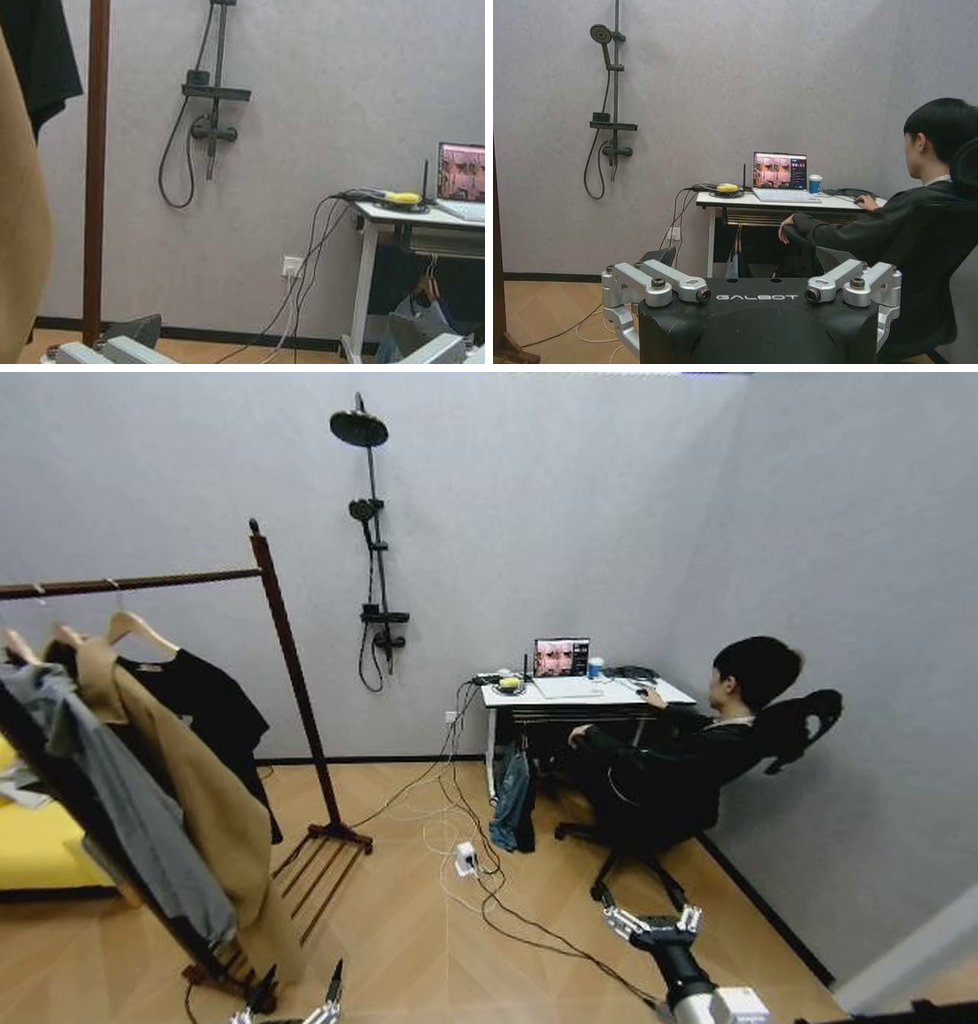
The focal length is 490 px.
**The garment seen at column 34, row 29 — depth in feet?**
2.6 feet

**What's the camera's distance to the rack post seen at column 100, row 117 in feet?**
4.3 feet

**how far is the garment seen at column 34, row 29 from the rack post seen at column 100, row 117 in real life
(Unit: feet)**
1.7 feet

